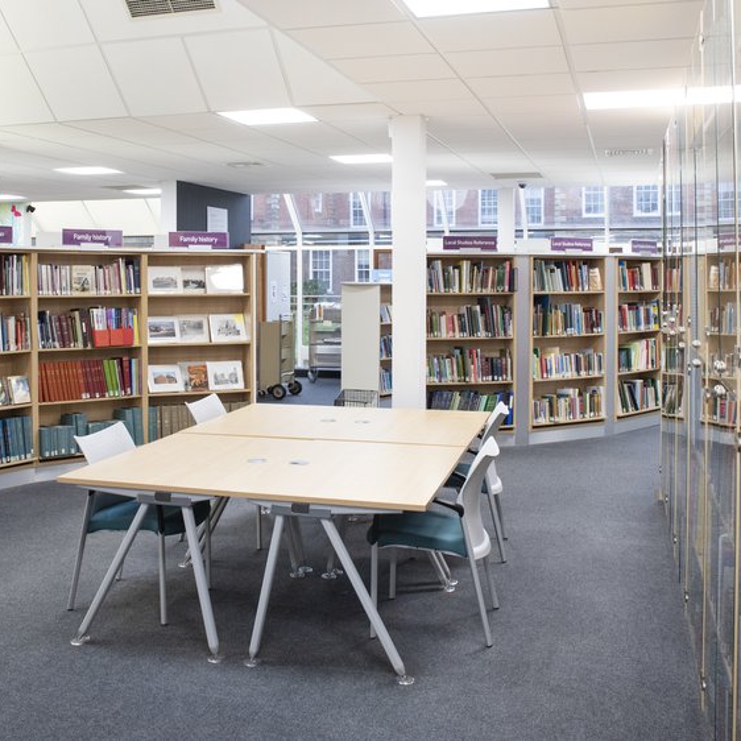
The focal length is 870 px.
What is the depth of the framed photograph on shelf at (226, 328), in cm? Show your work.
Opposite edges: (208, 329), (248, 329)
Actual span ~ 34.1 cm
Span in the image = 248 - 208 = 40 px
Distance = focal length * actual span / span in the image = 870 * 34.1 / 40 = 741.7 cm
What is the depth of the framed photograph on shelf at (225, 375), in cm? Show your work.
Opposite edges: (206, 375), (243, 375)
Actual span ~ 32.0 cm
Span in the image = 243 - 206 = 37 px
Distance = focal length * actual span / span in the image = 870 * 32.0 / 37 = 752.4 cm
